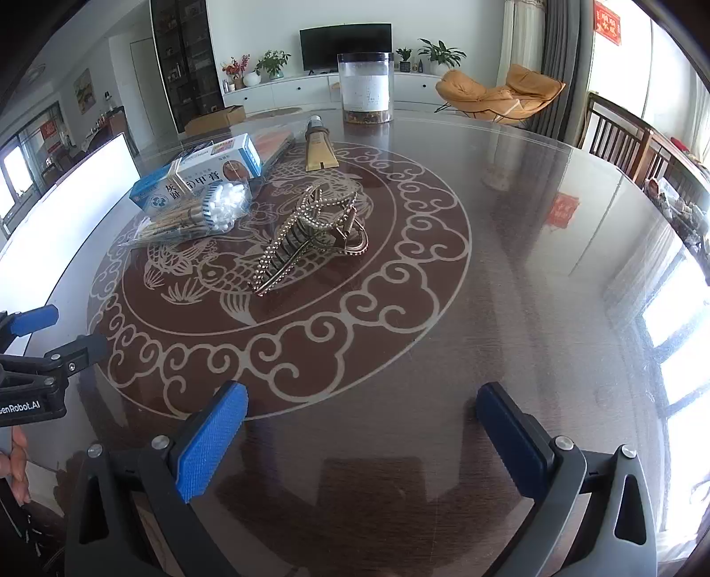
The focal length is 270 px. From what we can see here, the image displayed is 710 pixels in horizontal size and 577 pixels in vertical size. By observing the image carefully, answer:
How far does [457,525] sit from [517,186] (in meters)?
0.28

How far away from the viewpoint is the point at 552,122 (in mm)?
1454

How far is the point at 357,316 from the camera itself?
14.1 cm

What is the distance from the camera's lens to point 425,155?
26.4 centimetres

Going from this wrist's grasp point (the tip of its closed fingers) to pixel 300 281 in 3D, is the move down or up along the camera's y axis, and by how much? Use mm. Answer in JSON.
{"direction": "up", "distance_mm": 50}

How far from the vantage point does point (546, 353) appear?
121 mm

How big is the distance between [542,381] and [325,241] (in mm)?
153

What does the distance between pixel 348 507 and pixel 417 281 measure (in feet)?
0.40

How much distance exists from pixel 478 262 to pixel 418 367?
0.273 ft

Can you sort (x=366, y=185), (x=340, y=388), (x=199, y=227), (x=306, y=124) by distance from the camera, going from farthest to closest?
(x=306, y=124) > (x=366, y=185) > (x=199, y=227) > (x=340, y=388)

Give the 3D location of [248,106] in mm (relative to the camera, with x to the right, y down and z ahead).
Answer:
(-1170, -2085, 2135)

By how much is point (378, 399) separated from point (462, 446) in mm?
43

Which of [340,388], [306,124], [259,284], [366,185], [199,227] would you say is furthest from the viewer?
[306,124]

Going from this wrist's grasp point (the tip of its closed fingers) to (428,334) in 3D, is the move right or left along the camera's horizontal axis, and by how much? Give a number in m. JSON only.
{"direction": "right", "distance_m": 0.033}

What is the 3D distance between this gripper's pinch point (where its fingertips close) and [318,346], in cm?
2.7

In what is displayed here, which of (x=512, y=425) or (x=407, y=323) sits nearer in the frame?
(x=512, y=425)

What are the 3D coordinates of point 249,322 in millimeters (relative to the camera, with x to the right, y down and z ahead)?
(-60, 10, 141)

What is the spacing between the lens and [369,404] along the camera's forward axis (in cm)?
11.4

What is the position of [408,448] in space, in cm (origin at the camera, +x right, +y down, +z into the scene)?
(2.0, 5.9, 10.1)

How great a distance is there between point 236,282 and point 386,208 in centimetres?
12.0

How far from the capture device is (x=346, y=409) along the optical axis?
0.369 feet

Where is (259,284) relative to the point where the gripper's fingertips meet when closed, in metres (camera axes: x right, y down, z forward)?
(-0.060, -0.048, 0.024)

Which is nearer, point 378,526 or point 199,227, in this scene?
point 378,526

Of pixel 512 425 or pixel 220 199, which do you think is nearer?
pixel 512 425

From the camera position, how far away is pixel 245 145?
0.18 metres

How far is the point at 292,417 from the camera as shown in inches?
4.36

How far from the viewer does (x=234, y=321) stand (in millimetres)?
142
